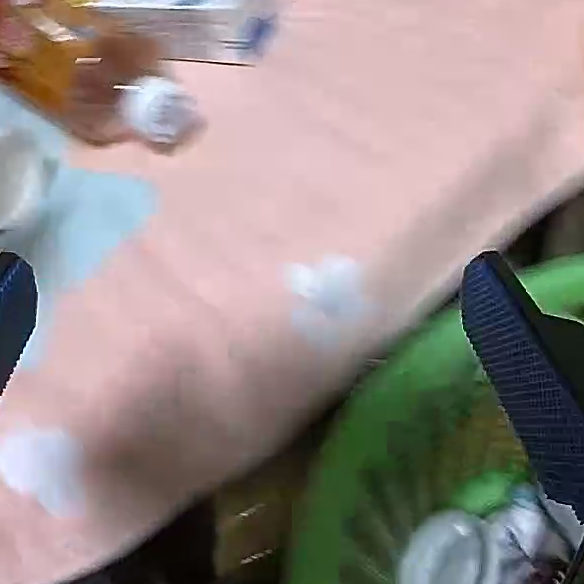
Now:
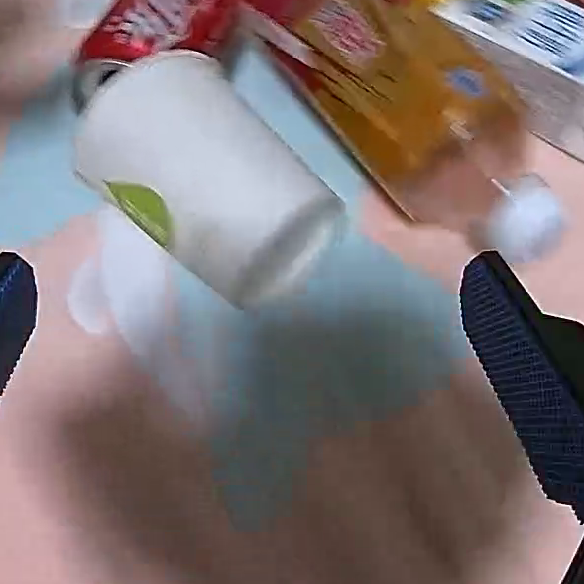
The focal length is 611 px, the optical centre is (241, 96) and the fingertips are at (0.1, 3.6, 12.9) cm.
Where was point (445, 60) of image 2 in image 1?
[69, 27]
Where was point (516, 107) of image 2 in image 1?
[132, 40]
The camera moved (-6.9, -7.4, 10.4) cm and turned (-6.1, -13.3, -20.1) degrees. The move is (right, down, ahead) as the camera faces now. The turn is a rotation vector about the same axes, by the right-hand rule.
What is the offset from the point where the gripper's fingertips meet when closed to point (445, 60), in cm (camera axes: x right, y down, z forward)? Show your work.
In image 1: (69, 27)
Lens distortion: too large to triangulate
Depth by eye ≈ 21.8 cm
Right of the camera ≈ 7.6 cm
Down from the camera ≈ -1.3 cm
From the fingertips = (right, down, depth) − fingertips = (7.6, -1.3, 21.8) − (0.1, 3.6, 12.9) = (7.5, -4.9, 8.9) cm
Between the fingers? no
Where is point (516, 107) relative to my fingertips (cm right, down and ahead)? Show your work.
In image 1: (132, 40)
Lens distortion: too large to triangulate
Depth by eye ≈ 20.9 cm
Right of the camera ≈ 10.1 cm
Down from the camera ≈ 0.4 cm
From the fingertips = (right, down, depth) − fingertips = (10.1, 0.4, 20.9) − (0.1, 3.6, 12.9) = (10.0, -3.2, 8.0) cm
Between the fingers? no
